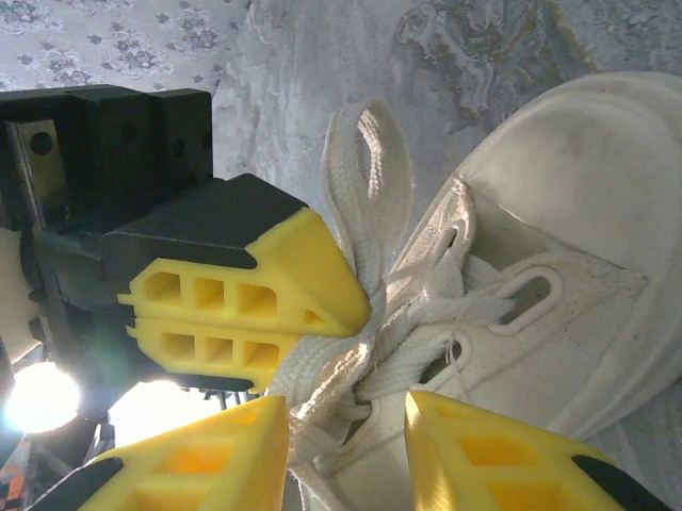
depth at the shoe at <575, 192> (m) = 0.110
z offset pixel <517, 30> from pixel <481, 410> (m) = 0.112
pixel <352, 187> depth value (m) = 0.103
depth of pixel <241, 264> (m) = 0.102
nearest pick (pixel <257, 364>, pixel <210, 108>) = pixel <257, 364>
